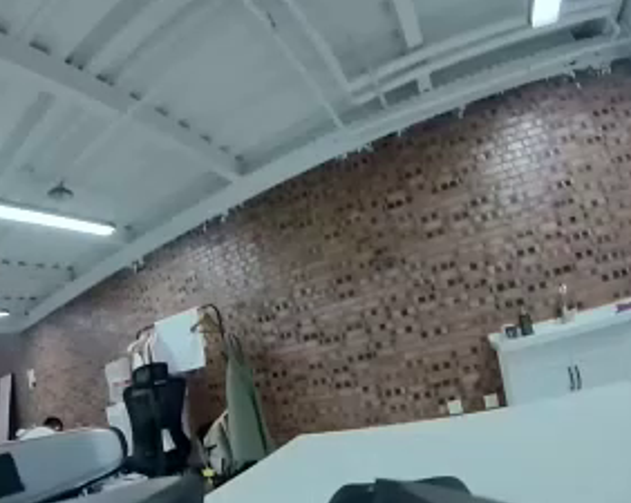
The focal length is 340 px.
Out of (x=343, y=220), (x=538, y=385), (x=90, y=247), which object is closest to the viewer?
(x=538, y=385)

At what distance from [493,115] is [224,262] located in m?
2.481

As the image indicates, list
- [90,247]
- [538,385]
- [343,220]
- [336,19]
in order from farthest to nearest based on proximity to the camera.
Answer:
[90,247] → [343,220] → [336,19] → [538,385]

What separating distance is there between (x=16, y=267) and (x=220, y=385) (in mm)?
3370

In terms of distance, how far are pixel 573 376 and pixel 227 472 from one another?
88.97 inches

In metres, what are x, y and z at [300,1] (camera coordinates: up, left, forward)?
(1.481, 0.053, 1.838)

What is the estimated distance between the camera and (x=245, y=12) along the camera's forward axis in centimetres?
182.0

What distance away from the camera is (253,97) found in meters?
2.515

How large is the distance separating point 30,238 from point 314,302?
3316 millimetres

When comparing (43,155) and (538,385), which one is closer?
(538,385)

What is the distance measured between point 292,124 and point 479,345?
228.7cm

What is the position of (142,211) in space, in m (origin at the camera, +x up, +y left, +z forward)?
(0.498, 1.896, 3.501)

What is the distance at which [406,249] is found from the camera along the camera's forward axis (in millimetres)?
2420

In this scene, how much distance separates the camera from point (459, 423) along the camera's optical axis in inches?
25.17

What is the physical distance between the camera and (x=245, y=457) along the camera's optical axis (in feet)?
6.685

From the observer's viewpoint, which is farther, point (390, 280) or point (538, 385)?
point (390, 280)

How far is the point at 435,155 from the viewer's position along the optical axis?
246.1cm

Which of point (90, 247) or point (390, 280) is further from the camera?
point (90, 247)

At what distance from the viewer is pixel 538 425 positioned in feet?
1.634

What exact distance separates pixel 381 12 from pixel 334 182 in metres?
1.253

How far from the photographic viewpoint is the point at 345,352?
8.041ft

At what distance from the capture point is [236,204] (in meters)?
3.075

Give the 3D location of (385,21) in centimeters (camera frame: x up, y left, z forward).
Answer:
(154.5, -48.7, 212.7)
